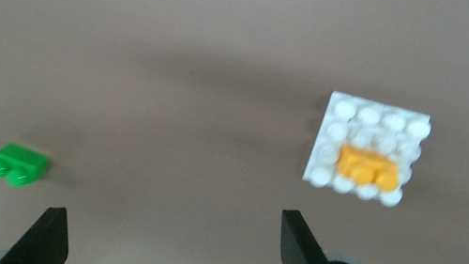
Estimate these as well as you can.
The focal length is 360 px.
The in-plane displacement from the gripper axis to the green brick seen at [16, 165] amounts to 24 centimeters left and 9 centimeters down.
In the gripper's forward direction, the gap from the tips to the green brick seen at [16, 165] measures 33 centimeters.
